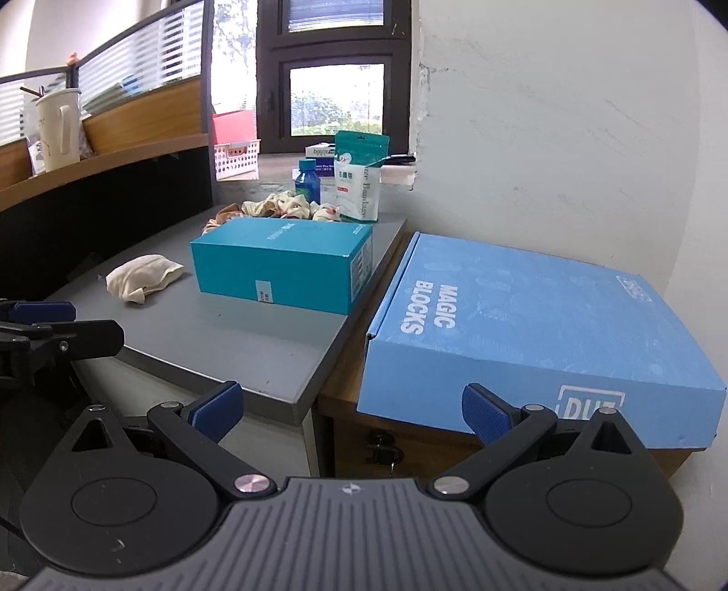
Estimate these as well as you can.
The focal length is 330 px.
In camera coordinates, the teal box at (282, 266) has a depth of 0.283 m.
Relative to the camera, the spot at (240, 80) is deeper than the spot at (636, 278) by 1.107 m.
The camera is separated from the green-white pouch at (359, 181) by 0.491 m.
The spot at (273, 47) lies at roughly 1.244 m from the camera.
Along the camera's viewing axis, the white wall at (568, 136) is 0.438 m out.
From where the picture was taken, the cream cloth pouch at (140, 277) is about 0.304 m away.
